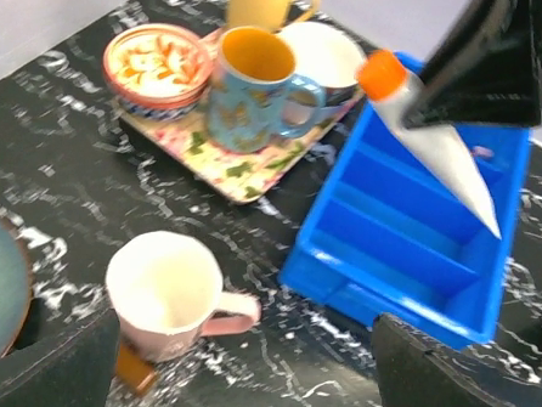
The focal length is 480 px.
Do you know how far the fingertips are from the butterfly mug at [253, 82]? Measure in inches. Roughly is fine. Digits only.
15
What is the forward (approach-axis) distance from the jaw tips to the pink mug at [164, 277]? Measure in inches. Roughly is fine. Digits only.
6
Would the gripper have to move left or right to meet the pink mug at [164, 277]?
left
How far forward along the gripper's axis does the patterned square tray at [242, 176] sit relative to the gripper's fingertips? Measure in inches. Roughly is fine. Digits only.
14
